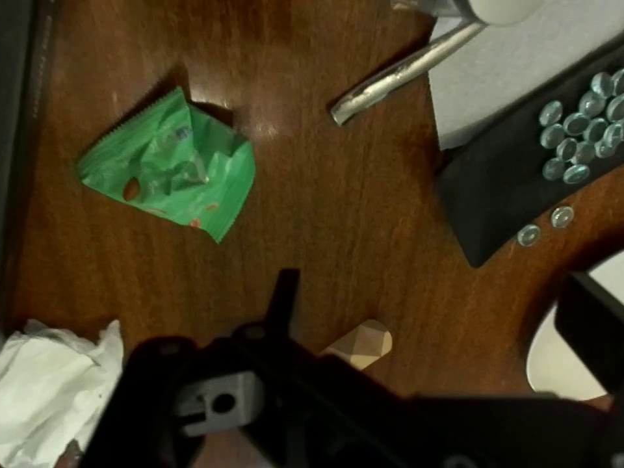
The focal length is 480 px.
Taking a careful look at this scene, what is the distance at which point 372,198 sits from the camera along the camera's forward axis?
0.348 m

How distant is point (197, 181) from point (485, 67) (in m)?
0.199

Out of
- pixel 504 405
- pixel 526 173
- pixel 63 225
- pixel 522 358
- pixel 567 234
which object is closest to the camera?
pixel 504 405

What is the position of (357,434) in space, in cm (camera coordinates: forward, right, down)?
(7.8, 0.8, 3.3)

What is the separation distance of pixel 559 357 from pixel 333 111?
0.372m

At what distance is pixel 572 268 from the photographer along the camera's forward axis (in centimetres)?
43.9

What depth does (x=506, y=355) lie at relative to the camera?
0.489m

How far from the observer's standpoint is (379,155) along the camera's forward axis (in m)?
0.331

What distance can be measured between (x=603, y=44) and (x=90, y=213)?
0.359 meters

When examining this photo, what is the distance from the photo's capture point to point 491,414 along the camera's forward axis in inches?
3.50

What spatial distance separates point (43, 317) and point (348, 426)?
0.321 metres

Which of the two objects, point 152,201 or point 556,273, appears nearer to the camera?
point 152,201

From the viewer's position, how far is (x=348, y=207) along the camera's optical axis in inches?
13.68

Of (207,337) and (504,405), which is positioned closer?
(504,405)

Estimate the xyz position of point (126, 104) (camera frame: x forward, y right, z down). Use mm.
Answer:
(278, -105, -73)

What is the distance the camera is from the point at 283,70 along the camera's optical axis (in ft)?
0.938

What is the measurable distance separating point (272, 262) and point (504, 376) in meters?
0.313

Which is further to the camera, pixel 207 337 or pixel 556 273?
pixel 556 273

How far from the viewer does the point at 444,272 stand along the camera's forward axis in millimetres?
404

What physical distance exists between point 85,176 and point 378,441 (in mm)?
258

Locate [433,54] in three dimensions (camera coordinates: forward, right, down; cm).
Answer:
(28.7, 7.4, -10.9)

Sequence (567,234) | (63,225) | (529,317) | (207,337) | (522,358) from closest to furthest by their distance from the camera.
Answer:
(63,225) < (207,337) < (567,234) < (529,317) < (522,358)

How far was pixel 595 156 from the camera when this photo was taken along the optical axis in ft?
1.162
